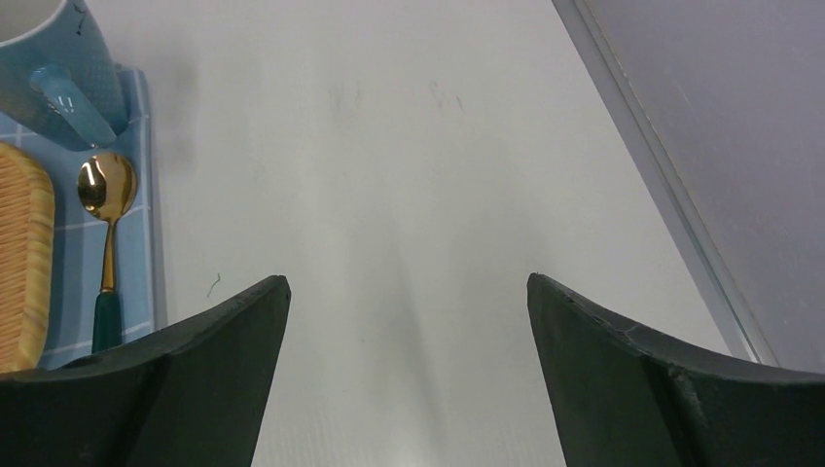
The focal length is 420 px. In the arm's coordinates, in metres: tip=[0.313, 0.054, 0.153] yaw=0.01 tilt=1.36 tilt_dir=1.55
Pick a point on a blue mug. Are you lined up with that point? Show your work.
Blue mug: pixel (61, 92)
Where the gripper would land if lowered vertically: (376, 356)
Error right in the picture ≈ -0.180 m
Error up in the picture ≈ 0.117 m
Picture right, in the arm's axes = (cos(yaw), sin(yaw)) = (cos(0.01), sin(0.01)) = (1.000, 0.010)
Picture up, in the arm's axes = (-sin(yaw), cos(yaw)) = (-0.010, 1.000)
Move = error right × picture right + error up × picture up = -0.180 × (1.000, 0.010) + 0.117 × (-0.010, 1.000) = (-0.181, 0.115) m
Goal = tip + move = (0.313, 0.054) + (-0.181, 0.115) = (0.132, 0.169) m
Length of the move = √((-0.181)² + 0.115²) = 0.214 m
Lined up (within 0.02 m)? 0.214 ≥ 0.02, so no
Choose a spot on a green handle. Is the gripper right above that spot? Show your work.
Green handle: pixel (107, 338)
Where the gripper would land if lowered vertically: (376, 356)
Error right in the picture ≈ -0.157 m
Error up in the picture ≈ 0.004 m
Picture right, in the arm's axes = (cos(yaw), sin(yaw)) = (cos(0.01), sin(0.01)) = (1.000, 0.010)
Picture up, in the arm's axes = (-sin(yaw), cos(yaw)) = (-0.010, 1.000)
Move = error right × picture right + error up × picture up = -0.157 × (1.000, 0.010) + 0.004 × (-0.010, 1.000) = (-0.157, 0.002) m
Goal = tip + move = (0.313, 0.054) + (-0.157, 0.002) = (0.156, 0.056) m
Length of the move = √((-0.157)² + 0.002²) = 0.157 m
Lined up (within 0.02 m)? 0.157 ≥ 0.02, so no
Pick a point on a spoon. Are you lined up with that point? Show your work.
Spoon: pixel (107, 179)
Where the gripper would land if lowered vertically: (376, 356)
Error right in the picture ≈ -0.182 m
Error up in the picture ≈ 0.104 m
Picture right, in the arm's axes = (cos(yaw), sin(yaw)) = (cos(0.01), sin(0.01)) = (1.000, 0.010)
Picture up, in the arm's axes = (-sin(yaw), cos(yaw)) = (-0.010, 1.000)
Move = error right × picture right + error up × picture up = -0.182 × (1.000, 0.010) + 0.104 × (-0.010, 1.000) = (-0.183, 0.102) m
Goal = tip + move = (0.313, 0.054) + (-0.183, 0.102) = (0.130, 0.156) m
Length of the move = √((-0.183)² + 0.102²) = 0.210 m
Lined up (within 0.02 m)? 0.210 ≥ 0.02, so no
